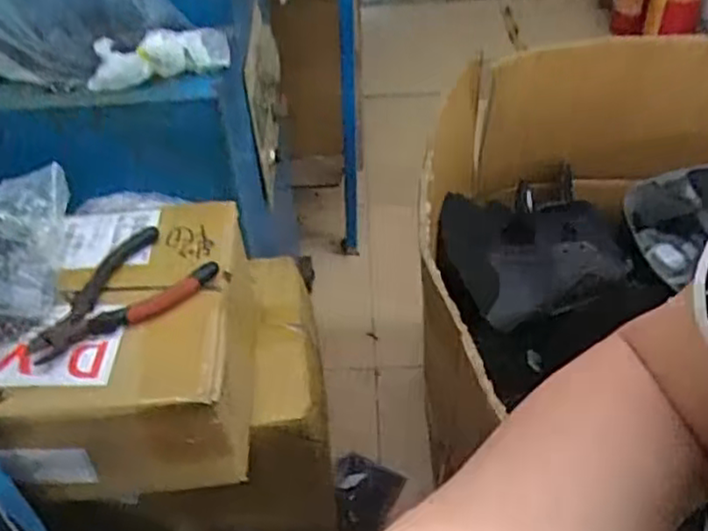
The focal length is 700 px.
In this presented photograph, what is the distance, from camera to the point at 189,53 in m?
0.676

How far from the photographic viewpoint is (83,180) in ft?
2.441

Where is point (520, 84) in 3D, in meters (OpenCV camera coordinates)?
(0.231, -0.253, 0.982)

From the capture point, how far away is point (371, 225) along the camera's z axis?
157.3 centimetres

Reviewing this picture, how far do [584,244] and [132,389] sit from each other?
1.975 ft

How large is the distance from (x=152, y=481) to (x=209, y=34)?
1.370 ft

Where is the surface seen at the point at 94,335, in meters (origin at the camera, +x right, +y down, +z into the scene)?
(-0.201, 0.054, 0.533)

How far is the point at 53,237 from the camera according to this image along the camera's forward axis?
56.5cm

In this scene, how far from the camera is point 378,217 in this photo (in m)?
1.568

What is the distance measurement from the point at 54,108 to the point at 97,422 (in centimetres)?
33.5

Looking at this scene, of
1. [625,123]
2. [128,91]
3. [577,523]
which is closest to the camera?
[577,523]

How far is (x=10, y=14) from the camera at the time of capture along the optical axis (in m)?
0.595

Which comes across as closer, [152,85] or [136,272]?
[136,272]

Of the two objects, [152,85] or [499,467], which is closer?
[499,467]

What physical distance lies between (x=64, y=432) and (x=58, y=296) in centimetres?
11.4

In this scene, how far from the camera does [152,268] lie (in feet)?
1.922

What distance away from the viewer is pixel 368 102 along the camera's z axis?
206.1cm

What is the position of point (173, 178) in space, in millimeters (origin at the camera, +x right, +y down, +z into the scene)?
(-195, -94, 749)

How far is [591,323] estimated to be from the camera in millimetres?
918

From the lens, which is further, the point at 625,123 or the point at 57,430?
the point at 625,123

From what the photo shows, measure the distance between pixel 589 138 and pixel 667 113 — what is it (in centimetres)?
11.7

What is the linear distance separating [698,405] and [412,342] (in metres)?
1.102

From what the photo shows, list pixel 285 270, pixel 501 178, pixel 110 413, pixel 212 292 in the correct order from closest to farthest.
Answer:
pixel 110 413, pixel 212 292, pixel 285 270, pixel 501 178
